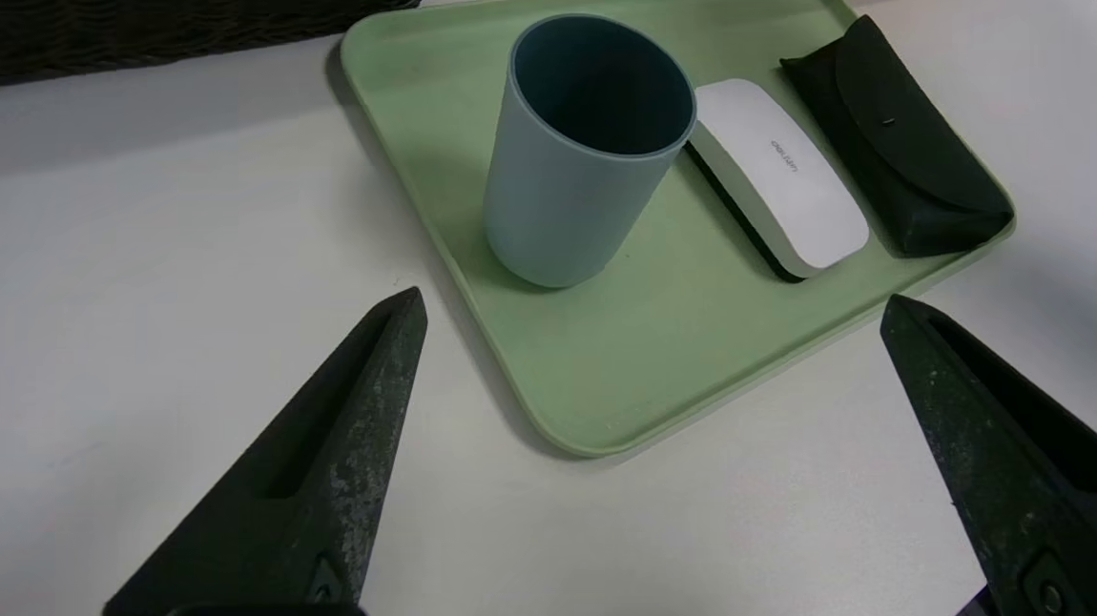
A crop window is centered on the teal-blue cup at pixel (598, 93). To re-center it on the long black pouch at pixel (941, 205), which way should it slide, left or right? Right.
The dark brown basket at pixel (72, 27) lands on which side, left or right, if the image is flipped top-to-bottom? Left.
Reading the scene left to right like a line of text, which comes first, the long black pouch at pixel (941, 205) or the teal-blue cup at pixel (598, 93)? The teal-blue cup.
